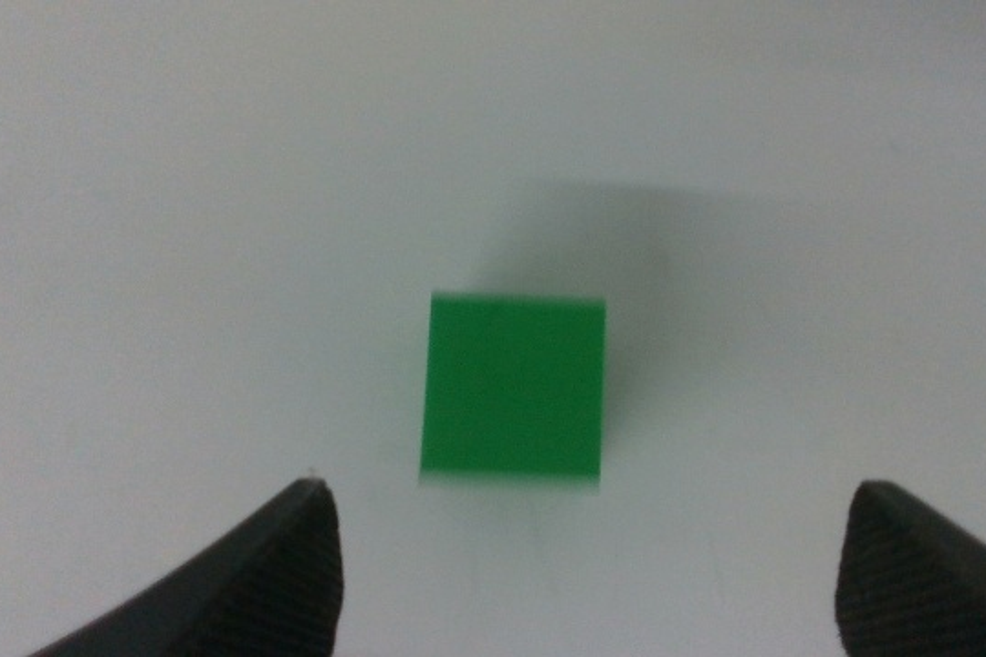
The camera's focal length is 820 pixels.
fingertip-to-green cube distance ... 117 mm.
